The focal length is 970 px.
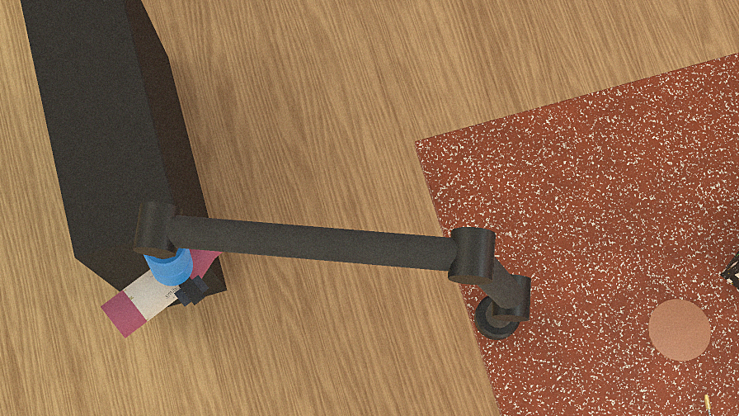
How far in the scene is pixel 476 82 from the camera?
8.454 ft

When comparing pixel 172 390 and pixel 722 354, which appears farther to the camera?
pixel 172 390

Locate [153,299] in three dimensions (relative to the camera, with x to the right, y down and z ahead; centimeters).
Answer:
(-31.9, 13.5, 143.9)

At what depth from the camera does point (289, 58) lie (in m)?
2.597

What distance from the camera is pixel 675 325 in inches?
62.19

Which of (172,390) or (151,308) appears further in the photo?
(172,390)

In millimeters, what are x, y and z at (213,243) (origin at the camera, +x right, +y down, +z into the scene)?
(-195, 45, 1212)

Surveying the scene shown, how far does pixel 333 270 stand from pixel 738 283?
110.3cm

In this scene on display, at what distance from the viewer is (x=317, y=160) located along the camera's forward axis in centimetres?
251.9

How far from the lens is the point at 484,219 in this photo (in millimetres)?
1633

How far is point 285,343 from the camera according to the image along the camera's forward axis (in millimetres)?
2391

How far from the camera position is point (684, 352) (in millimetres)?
1568

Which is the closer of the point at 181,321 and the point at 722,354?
the point at 722,354

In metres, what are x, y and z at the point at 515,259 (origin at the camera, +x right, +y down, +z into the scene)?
(0.241, 0.085, 1.614)

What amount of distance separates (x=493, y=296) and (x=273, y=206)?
125.7 centimetres

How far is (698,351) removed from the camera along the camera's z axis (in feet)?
5.146

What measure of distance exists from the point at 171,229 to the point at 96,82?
79.3 cm

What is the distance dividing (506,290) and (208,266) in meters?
0.467

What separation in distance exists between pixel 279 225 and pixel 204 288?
0.274 meters

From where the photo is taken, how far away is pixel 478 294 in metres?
1.598

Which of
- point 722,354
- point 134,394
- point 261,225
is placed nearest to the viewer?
point 261,225

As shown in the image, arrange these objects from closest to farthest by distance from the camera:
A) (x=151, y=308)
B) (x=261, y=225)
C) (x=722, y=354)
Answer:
1. (x=261, y=225)
2. (x=151, y=308)
3. (x=722, y=354)

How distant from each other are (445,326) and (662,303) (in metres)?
0.874
